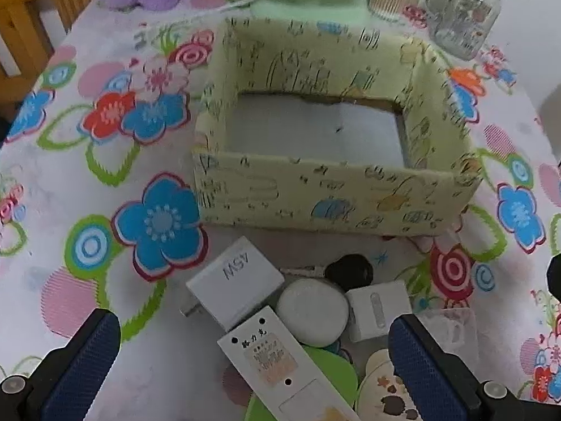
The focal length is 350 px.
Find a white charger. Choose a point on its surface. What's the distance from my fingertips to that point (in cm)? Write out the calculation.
Where the fingertips would meet: pixel (251, 305), depth: about 13.1 cm
White charger: pixel (235, 281), depth: about 23.9 cm
Forward = object depth - fingertip depth = 23.9 - 13.1 = 10.8 cm
Right of the fingertips: about -1.2 cm
Down from the fingertips: about 1.1 cm
Straight-line distance = sqrt(forward^2 + right^2 + down^2) = sqrt(10.8^2 + (-1.2)^2 + 1.1^2) = 10.9 cm
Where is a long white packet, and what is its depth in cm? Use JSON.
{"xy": [295, 391], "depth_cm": 20.4}
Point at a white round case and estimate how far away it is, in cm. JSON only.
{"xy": [313, 309], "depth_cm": 24.0}
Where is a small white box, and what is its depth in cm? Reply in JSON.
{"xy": [379, 307], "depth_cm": 23.4}
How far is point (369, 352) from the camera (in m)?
0.243
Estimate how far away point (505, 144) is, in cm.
34.4
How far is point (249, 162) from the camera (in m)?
0.199
